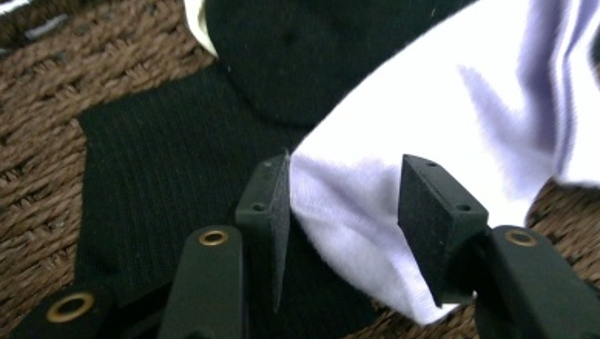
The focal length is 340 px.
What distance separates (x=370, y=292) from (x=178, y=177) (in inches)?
2.99

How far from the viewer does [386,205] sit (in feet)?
0.318

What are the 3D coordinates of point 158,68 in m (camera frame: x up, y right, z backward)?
(0.038, -0.054, -0.126)

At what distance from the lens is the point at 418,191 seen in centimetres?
8.3

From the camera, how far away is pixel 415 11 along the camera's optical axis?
110 millimetres

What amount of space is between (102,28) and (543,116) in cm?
16.1

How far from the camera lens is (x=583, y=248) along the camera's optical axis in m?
0.130

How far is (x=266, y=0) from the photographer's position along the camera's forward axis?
0.359 feet

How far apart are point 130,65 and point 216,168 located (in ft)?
0.176

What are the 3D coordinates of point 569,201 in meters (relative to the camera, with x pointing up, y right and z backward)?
(-0.013, 0.109, -0.132)

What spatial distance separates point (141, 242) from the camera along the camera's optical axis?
4.22 inches

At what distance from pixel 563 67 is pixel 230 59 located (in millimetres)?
102

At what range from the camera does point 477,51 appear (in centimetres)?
10.8

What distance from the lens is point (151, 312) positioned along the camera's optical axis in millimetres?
64
